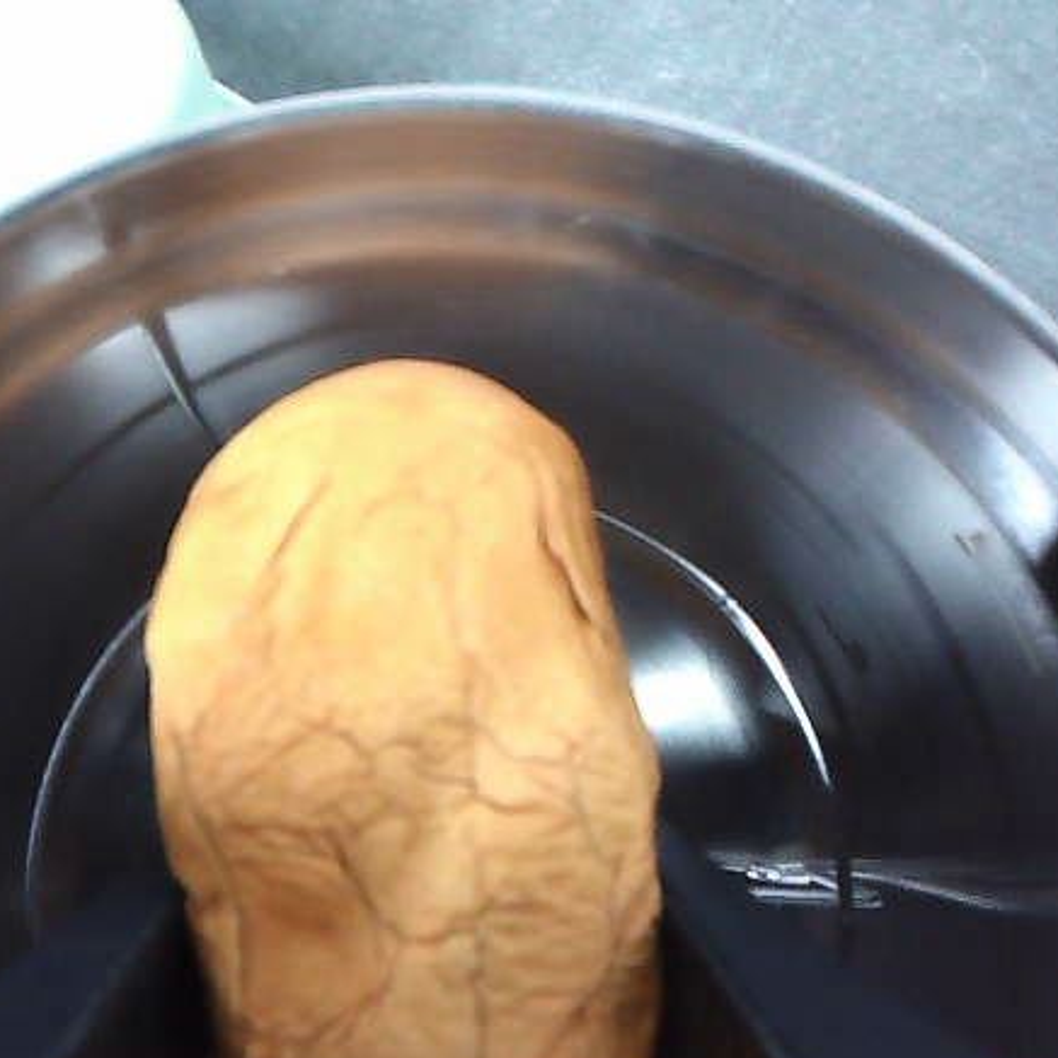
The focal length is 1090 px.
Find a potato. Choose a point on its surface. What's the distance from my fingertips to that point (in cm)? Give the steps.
Where the fingertips would meet: pixel (425, 839), depth ≈ 12.3 cm
Potato: pixel (398, 775), depth ≈ 8.2 cm
Ahead = object depth - fingertip depth = 8.2 - 12.3 = -4.1 cm
Right of the fingertips ≈ -0.2 cm
Down from the fingertips ≈ -1.5 cm
Total distance = √(ahead² + right² + down²) = √((-4.1)² + (-0.2)² + (-1.5)²) = 4.4 cm
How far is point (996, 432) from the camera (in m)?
0.105
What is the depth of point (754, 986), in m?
0.082
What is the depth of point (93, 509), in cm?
13.5
